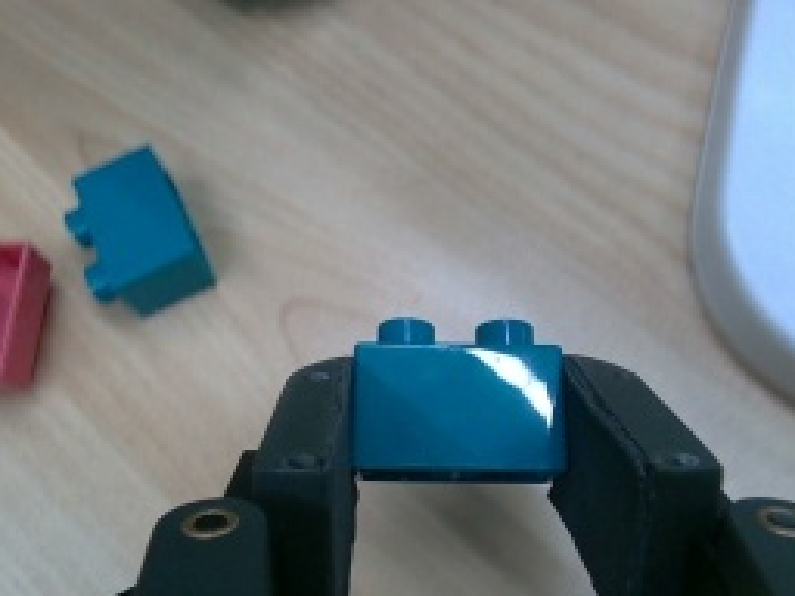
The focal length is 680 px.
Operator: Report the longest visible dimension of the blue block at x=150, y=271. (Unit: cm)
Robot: 3.4 centimetres
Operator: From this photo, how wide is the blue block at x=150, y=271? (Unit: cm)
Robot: 2.0 centimetres
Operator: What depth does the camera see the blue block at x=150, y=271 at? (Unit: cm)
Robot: 14.0 centimetres
